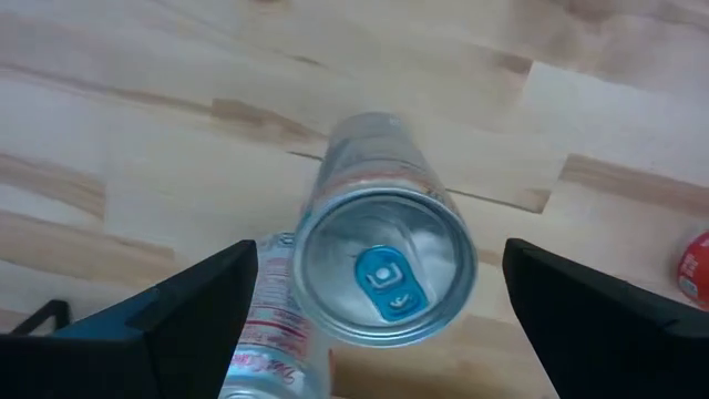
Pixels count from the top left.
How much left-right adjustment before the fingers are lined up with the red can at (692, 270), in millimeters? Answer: For the red can at (692, 270): 214 mm to the right.
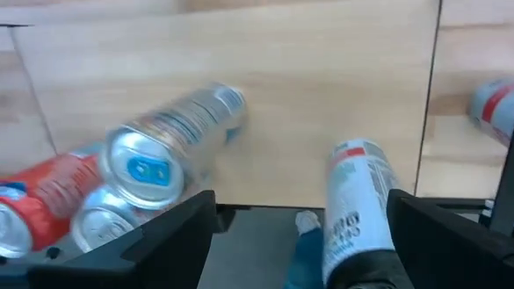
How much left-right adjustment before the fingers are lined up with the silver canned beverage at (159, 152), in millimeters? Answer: For the silver canned beverage at (159, 152): 78 mm to the left.
